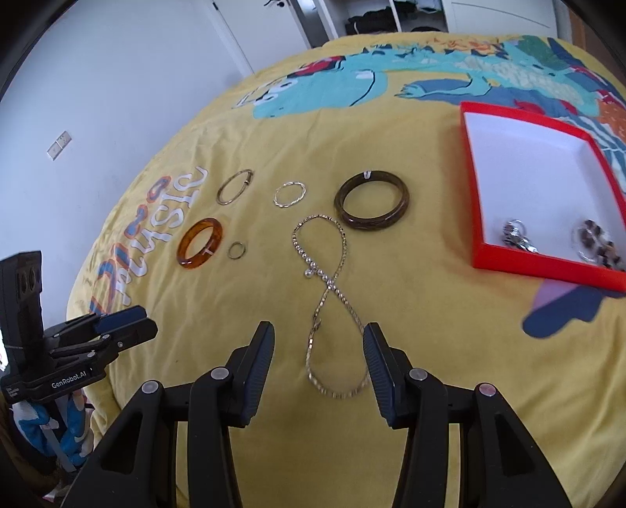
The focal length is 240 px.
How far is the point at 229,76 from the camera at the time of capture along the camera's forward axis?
162.4cm

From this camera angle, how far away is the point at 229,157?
0.388 metres

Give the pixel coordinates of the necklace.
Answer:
(330, 285)

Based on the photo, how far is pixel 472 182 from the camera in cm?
17.8

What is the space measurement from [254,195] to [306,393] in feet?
0.794

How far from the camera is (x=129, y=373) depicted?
8.37 inches

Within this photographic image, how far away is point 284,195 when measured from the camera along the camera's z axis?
0.898 ft

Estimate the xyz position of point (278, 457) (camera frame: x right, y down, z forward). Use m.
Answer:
(-0.030, 0.141, 0.136)

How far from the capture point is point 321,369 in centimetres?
16.5

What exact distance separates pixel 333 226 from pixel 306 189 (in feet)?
0.220

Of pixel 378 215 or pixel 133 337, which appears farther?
pixel 378 215

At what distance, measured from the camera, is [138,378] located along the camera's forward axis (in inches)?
8.13

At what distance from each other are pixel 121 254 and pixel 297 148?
1.256ft

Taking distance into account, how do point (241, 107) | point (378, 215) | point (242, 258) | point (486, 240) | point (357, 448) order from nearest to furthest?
point (357, 448) → point (486, 240) → point (378, 215) → point (242, 258) → point (241, 107)

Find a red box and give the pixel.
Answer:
(527, 176)

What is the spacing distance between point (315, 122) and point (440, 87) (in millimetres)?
241

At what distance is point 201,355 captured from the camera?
0.659 ft

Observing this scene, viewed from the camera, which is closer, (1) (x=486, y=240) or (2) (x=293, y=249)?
(1) (x=486, y=240)

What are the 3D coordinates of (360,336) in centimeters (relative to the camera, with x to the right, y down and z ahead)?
(3.0, 5.1, 16.8)
